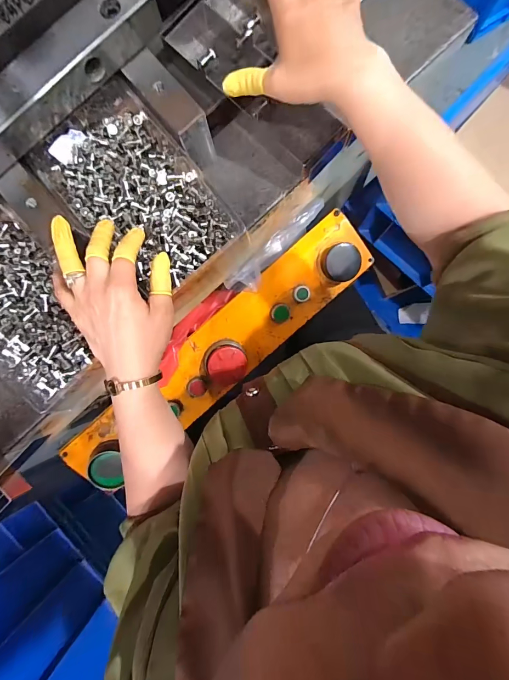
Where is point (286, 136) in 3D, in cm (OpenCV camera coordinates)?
(3.8, -23.9, 39.4)

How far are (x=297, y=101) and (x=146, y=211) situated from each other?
7.24 inches

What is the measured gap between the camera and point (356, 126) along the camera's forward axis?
302mm

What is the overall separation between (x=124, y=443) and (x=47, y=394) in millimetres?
101

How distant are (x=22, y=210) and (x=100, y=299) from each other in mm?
133

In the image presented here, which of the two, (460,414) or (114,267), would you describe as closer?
(460,414)

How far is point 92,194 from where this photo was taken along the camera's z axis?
0.360 metres

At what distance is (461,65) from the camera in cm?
128.1

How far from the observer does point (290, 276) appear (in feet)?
1.834

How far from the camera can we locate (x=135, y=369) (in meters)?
0.317

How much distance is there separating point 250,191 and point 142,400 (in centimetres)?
26.3

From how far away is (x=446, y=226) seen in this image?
320 millimetres

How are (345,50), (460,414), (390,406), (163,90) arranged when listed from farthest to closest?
1. (163,90)
2. (345,50)
3. (390,406)
4. (460,414)

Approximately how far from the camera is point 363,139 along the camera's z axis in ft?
1.015

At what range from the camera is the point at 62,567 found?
0.581 m

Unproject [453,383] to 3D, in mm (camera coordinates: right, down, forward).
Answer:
(139, 30, 234)

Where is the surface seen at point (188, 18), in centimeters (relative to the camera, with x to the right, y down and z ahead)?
(-7.6, -36.7, 38.3)

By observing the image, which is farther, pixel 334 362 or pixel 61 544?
pixel 61 544

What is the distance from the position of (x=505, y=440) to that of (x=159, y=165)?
384mm

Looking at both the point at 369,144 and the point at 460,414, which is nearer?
the point at 460,414

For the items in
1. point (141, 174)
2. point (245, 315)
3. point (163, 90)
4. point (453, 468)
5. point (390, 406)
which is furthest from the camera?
point (245, 315)

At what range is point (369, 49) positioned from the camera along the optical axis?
0.919 ft

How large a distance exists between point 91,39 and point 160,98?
6.9cm
